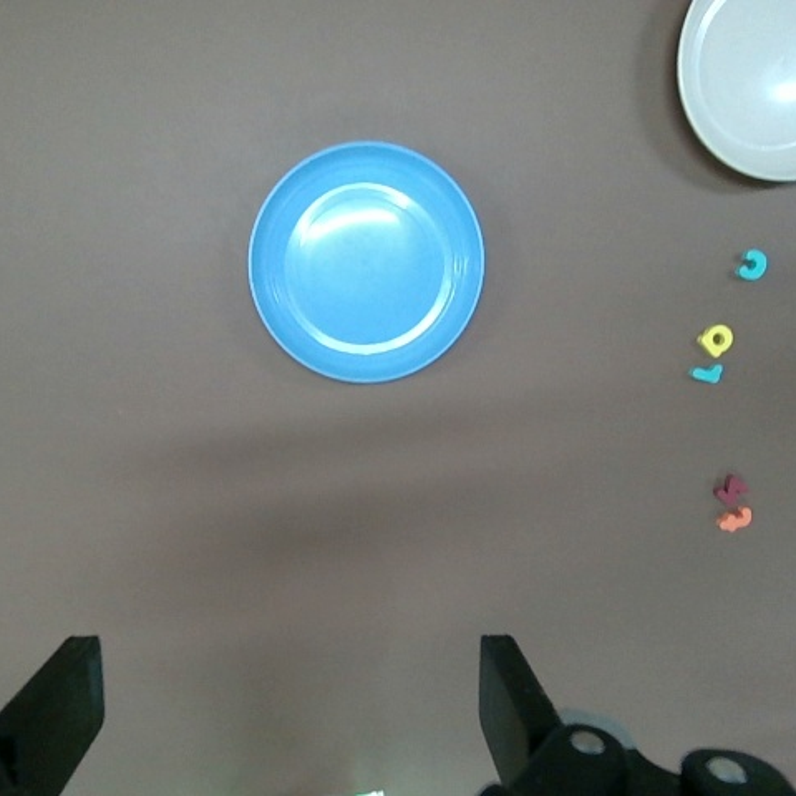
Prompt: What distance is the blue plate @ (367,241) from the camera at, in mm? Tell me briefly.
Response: 551 mm.

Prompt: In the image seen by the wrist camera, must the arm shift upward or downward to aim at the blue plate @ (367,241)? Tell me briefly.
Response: Shift up, then it points at the blue plate @ (367,241).

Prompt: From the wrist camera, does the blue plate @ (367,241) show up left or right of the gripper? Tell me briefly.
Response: I'd say right.

